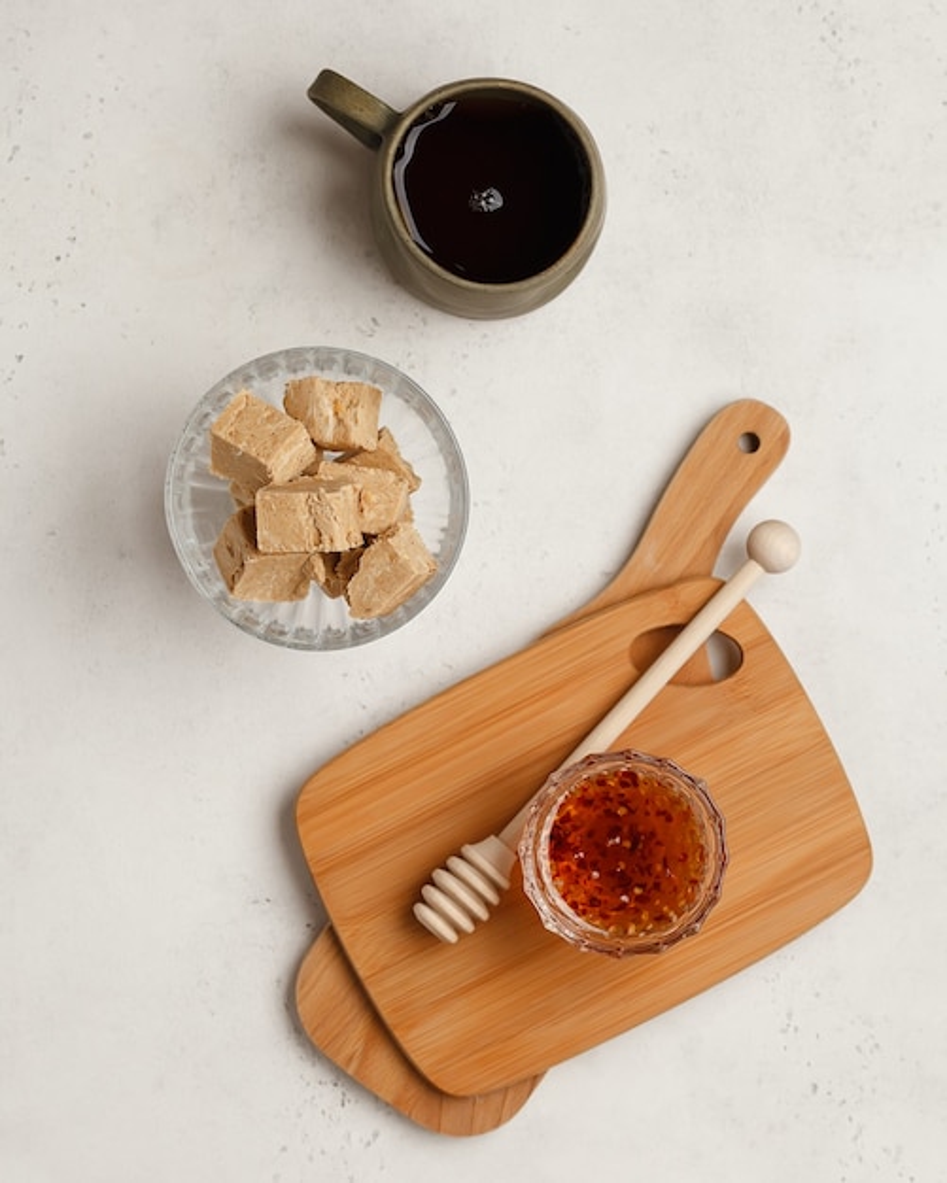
Question: I'd like to know the distance between the halva cube near (258, 445) and the wooden honey dipper near (498, 851).
[A] 8.8 inches
[B] 5.9 inches
Answer: [B] 5.9 inches

Question: Range to the jar of red jam near (622, 853)?
[A] 11.5 inches
[B] 25.2 inches
Answer: [B] 25.2 inches

Question: Quick check: how far is the ceramic mug near (475, 191) from the jar of red jam near (622, 853)?
[A] 3.9 inches
[B] 8.2 inches
[C] 17.5 inches
Answer: [B] 8.2 inches

Question: Depth estimate for the halva cube near (258, 445), please.
[A] 23.5 inches
[B] 33.6 inches
Answer: [A] 23.5 inches

Question: How far from the camera would you say the point at (766, 445) is?
[A] 56.7 inches
[B] 38.9 inches
[C] 26.6 inches
Answer: [C] 26.6 inches

Question: How far is the point at (320, 418) away from the glass bowl near (218, 505)?
[A] 5.0 inches
[B] 2.3 inches
Answer: [B] 2.3 inches

